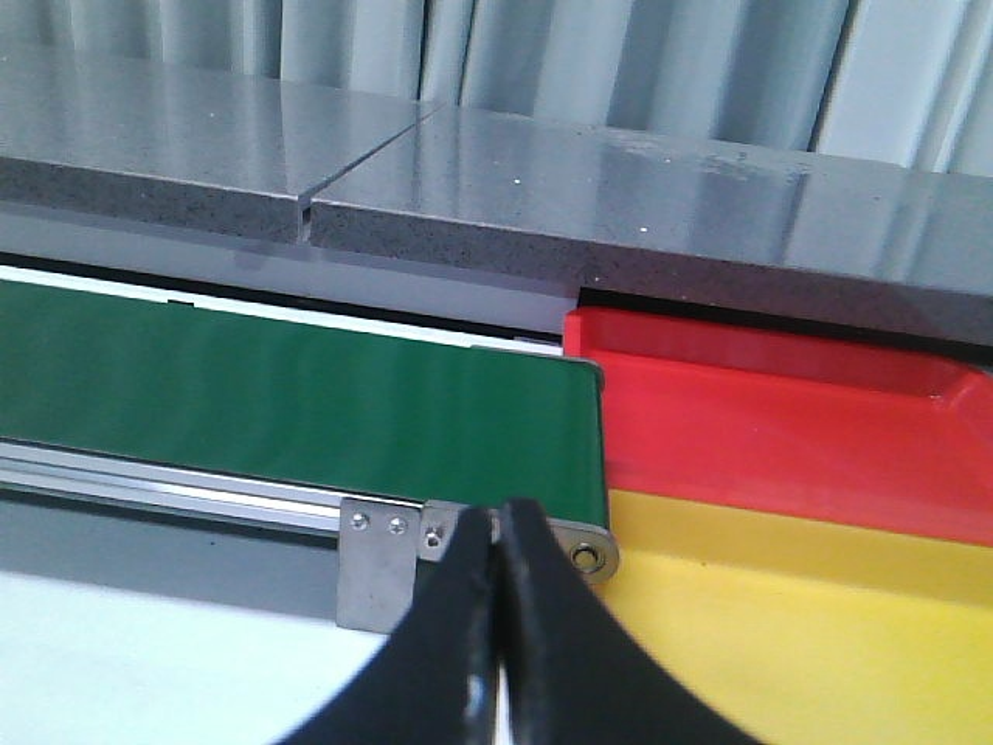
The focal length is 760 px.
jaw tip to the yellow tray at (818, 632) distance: 30 cm
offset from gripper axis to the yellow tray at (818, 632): 15 cm right, then 18 cm down
